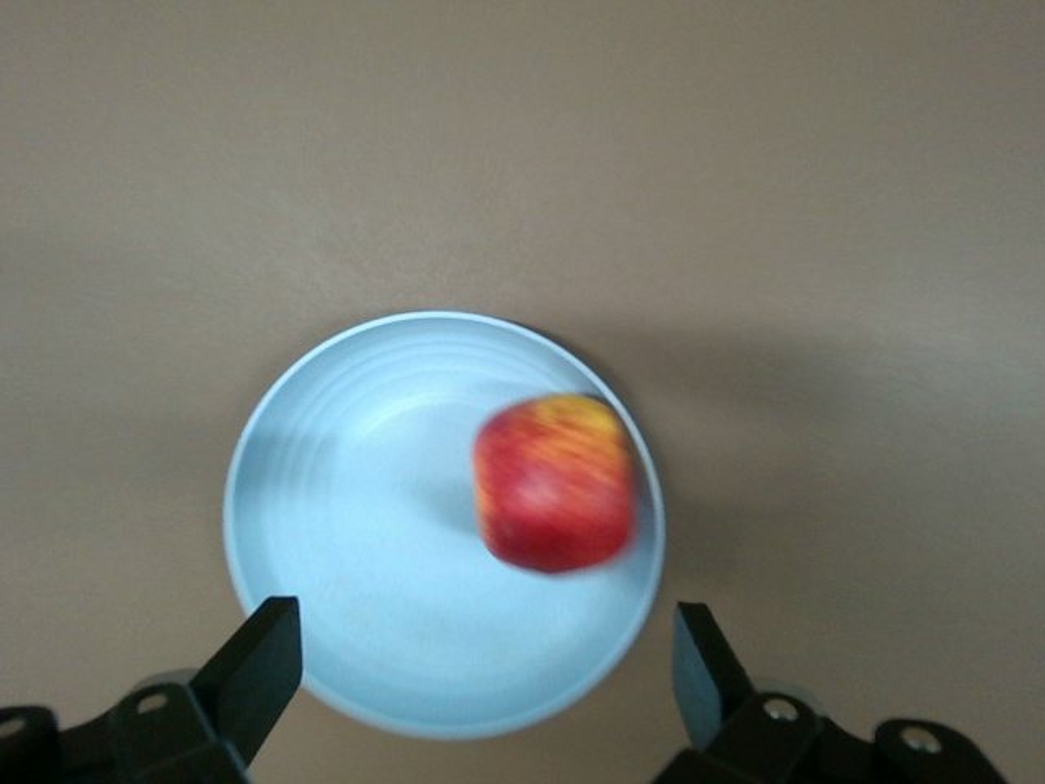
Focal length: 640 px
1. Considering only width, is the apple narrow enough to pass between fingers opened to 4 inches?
yes
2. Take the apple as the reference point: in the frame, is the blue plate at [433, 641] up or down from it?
down
